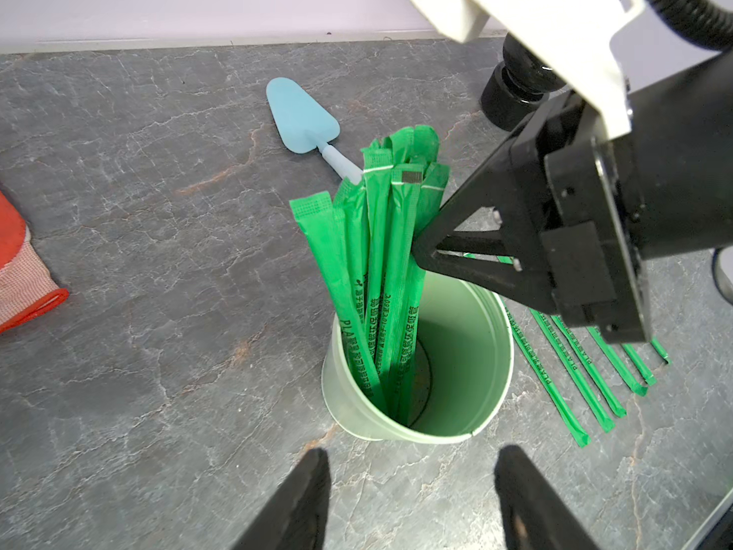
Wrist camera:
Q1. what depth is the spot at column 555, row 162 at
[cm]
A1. 8.8 cm

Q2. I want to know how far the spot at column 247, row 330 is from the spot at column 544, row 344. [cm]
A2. 31.6 cm

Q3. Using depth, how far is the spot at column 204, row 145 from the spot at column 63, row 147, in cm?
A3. 12.0 cm

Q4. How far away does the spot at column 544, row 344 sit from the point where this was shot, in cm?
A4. 36.5 cm

